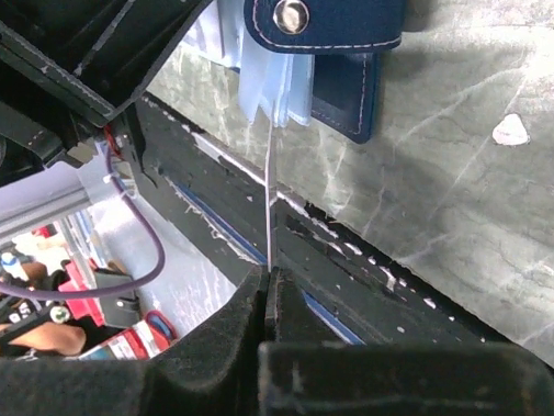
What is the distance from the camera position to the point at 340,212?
0.699 ft

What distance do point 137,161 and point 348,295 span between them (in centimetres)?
25.9

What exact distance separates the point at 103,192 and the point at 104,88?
0.53 metres

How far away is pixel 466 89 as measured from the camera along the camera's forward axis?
13.4cm

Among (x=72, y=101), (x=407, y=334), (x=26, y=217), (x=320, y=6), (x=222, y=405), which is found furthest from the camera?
(x=26, y=217)

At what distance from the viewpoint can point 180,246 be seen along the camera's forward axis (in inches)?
17.48

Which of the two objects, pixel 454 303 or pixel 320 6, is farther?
pixel 454 303

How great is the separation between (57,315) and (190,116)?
4.366 feet

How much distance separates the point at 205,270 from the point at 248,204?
0.14 metres

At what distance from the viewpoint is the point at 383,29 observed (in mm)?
133

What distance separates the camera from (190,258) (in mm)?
432

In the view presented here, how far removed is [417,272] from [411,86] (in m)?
0.07

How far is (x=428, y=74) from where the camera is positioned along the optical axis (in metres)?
0.14

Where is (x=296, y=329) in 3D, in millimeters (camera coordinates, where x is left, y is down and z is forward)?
(-4, 23, 90)

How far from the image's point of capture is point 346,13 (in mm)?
130

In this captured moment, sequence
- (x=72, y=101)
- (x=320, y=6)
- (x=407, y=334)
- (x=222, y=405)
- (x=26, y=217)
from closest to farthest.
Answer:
(x=222, y=405) < (x=320, y=6) < (x=72, y=101) < (x=407, y=334) < (x=26, y=217)

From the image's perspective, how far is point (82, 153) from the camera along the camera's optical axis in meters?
0.17

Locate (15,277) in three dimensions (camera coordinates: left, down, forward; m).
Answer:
(0.727, 0.193, 1.339)

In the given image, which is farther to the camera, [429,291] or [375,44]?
[429,291]

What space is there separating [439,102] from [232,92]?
13.1cm

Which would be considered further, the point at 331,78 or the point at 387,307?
the point at 387,307

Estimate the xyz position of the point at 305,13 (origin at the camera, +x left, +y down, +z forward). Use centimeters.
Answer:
(-0.8, -5.3, 12.9)

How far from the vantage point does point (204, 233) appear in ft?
1.19
